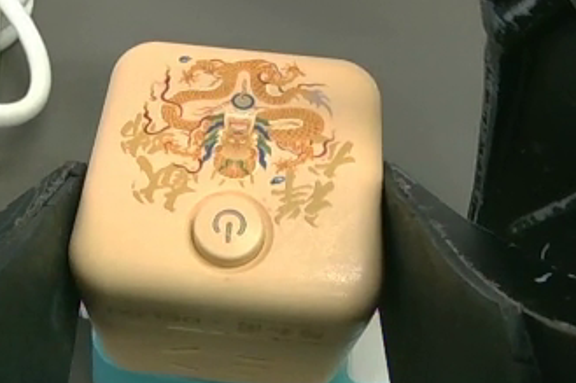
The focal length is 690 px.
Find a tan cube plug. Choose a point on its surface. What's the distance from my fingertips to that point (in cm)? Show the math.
Where the fingertips would meet: pixel (228, 180), depth ≈ 14.9 cm
Tan cube plug: pixel (228, 243), depth ≈ 11.2 cm
Ahead = object depth − fingertip depth = 11.2 − 14.9 = -3.7 cm
Right of the fingertips ≈ 0.0 cm
Down from the fingertips ≈ 0.6 cm
Straight-line distance = √(ahead² + right² + down²) = √((-3.7)² + 0.0² + 0.6²) = 3.7 cm
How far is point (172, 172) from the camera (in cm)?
12.1
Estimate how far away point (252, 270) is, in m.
0.112
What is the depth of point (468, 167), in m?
0.246
